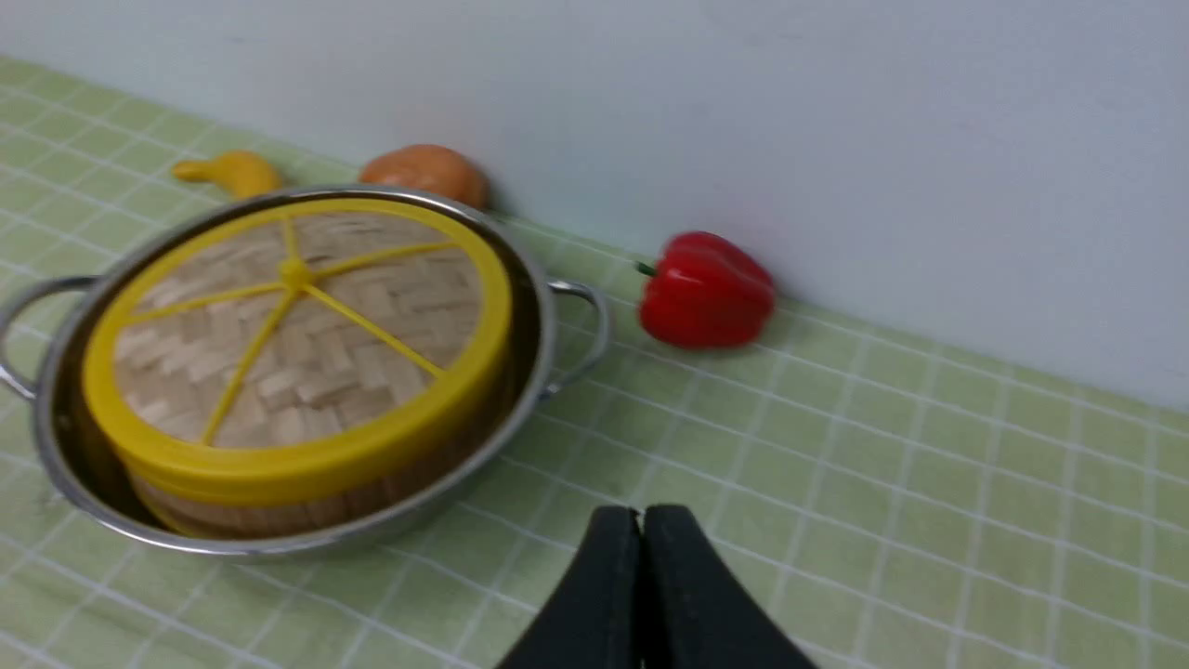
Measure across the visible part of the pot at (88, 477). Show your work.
True span ≈ 26.9 cm
Edges: (49, 477), (542, 275)
Span in pixels = √((542 − 49)² + (477 − 275)²) = 533 px
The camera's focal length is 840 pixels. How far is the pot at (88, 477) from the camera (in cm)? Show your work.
Distance from the camera = focal length × true span ÷ span in pixels = 840 × 26.9 ÷ 533 = 42.4 cm
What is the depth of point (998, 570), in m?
0.467
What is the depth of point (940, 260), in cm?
53.5
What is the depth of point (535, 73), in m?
0.552
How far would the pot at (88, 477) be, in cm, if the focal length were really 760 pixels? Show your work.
Distance from the camera = focal length × true span ÷ span in pixels = 760 × 26.9 ÷ 533 = 38.4 cm
